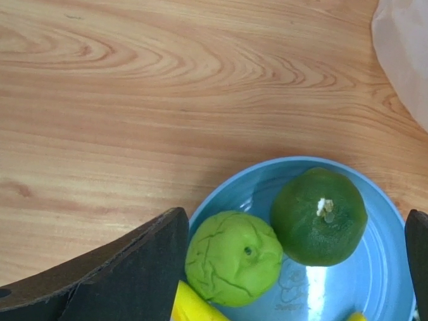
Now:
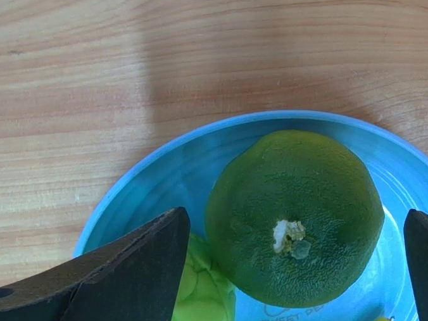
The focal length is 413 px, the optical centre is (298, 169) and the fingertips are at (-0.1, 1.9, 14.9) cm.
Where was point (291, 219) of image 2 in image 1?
[327, 198]
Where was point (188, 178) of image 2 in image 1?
[255, 195]
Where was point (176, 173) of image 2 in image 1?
[252, 188]
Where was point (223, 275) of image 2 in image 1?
[279, 237]
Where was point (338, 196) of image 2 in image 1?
[349, 194]
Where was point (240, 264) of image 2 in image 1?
[296, 220]
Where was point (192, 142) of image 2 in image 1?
[270, 167]
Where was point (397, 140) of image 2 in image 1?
[376, 187]
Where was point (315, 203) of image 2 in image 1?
[339, 194]
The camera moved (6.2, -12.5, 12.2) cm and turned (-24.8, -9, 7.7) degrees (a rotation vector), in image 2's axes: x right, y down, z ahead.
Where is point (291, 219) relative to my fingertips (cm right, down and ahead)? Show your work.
Match in image 1: (327, 198)
Lens distortion: small
With the camera's turn undone = (327, 198) rotated by (24.8, 9, -7.7) degrees = (390, 1)
Shift in y = 1 - 219 = -218 px
Pixels from centre = 1 - 169 = -168 px
Depth = (focal length * move down - pixels from centre * move ahead) / shift = (413 * (-12.5) - (-168) * 12.2) / (-218) = (-5162.5 - (-2049.6)) / (-218) = -3112.9 / (-218) = 14.3 cm
Right of the camera = (x - centre x) * depth / focal length = (291 - 298) * 14.3 / 413 = -0.2 cm
Down from the camera = (y - centre y) * depth / focal length = (219 - 169) * 14.3 / 413 = 1.7 cm
From the fingertips = (right, down, depth) - fingertips = (-0.2, 1.7, 14.3) - (-0.1, 1.9, 14.9) = (-0.1, -0.2, -0.6) cm
Between the fingers? yes
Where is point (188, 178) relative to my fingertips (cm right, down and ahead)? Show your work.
Match in image 1: (255, 195)
Lens distortion: small
With the camera's turn undone = (255, 195) rotated by (24.8, 9, -7.7) degrees = (312, 11)
Shift in y = 11 - 178 = -167 px
Pixels from centre = 11 - 169 = -158 px
Depth = (focal length * move down - pixels from centre * move ahead) / shift = (413 * (-12.5) - (-158) * 12.2) / (-167) = (-5162.5 - (-1927.6)) / (-167) = -3234.9 / (-167) = 19.4 cm
Right of the camera = (x - centre x) * depth / focal length = (188 - 298) * 19.4 / 413 = -5.2 cm
Down from the camera = (y - centre y) * depth / focal length = (178 - 169) * 19.4 / 413 = 0.4 cm
From the fingertips = (right, down, depth) - fingertips = (-5.2, 0.4, 19.4) - (-0.1, 1.9, 14.9) = (-5.1, -1.5, 4.5) cm
Between the fingers? no
